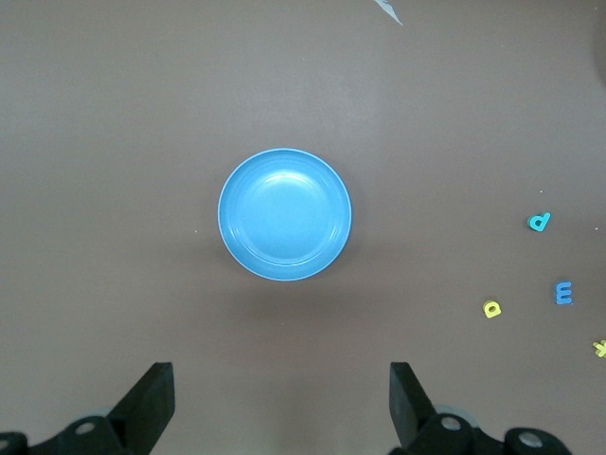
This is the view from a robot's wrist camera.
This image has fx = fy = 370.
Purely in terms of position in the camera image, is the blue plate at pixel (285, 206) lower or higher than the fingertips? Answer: Higher.
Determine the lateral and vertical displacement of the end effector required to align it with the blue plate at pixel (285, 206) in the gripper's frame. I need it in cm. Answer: 2.1 centimetres to the left / 6.6 centimetres up.
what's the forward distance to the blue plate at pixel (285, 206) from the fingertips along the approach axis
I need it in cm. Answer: 39.8 centimetres.
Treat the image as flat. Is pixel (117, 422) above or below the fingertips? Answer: Below.
